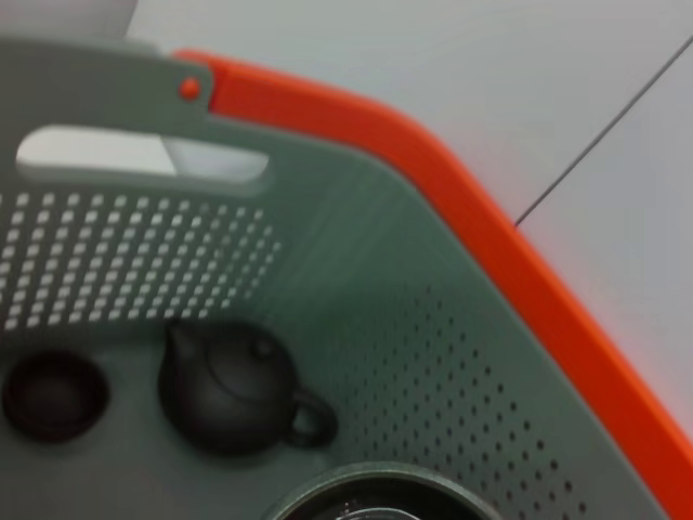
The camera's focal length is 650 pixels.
lens-to-spot at (x=395, y=174) distance: 326 mm
depth order the spot at (x=216, y=207) vs the spot at (x=203, y=18) - farther: The spot at (x=203, y=18)
the spot at (x=672, y=238) camera range: 272 mm
the spot at (x=211, y=264) depth from viewpoint: 350 mm
viewer distance to the spot at (x=407, y=342): 344 mm
